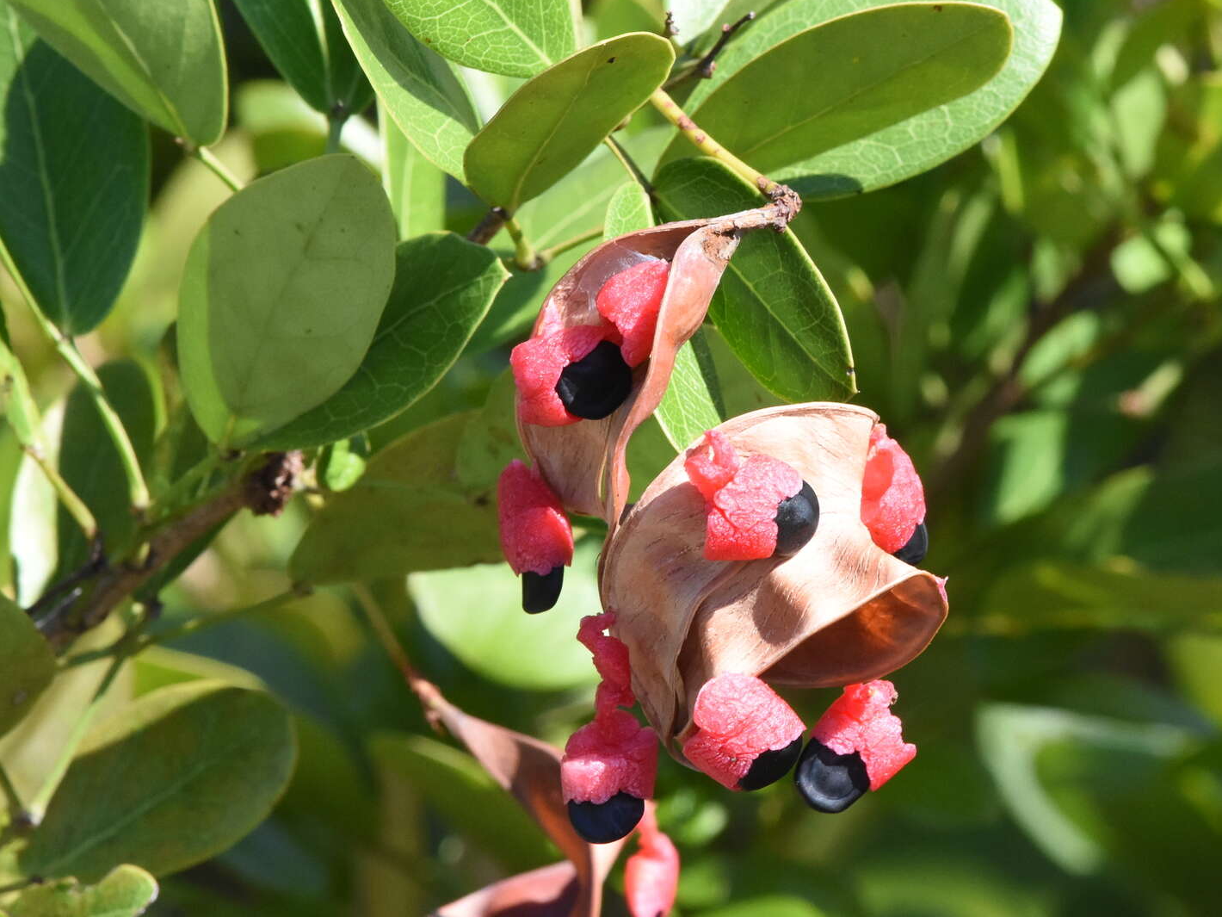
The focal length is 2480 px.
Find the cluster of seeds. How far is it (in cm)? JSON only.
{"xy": [731, 531], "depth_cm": 19.4}
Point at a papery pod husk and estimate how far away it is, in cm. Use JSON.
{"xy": [764, 597], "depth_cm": 19.8}
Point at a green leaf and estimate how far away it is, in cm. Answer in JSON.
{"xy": [932, 123], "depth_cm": 23.8}
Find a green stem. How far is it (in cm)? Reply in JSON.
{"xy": [110, 424], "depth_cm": 24.7}
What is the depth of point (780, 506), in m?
0.20
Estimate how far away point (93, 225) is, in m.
0.27
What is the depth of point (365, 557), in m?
0.25
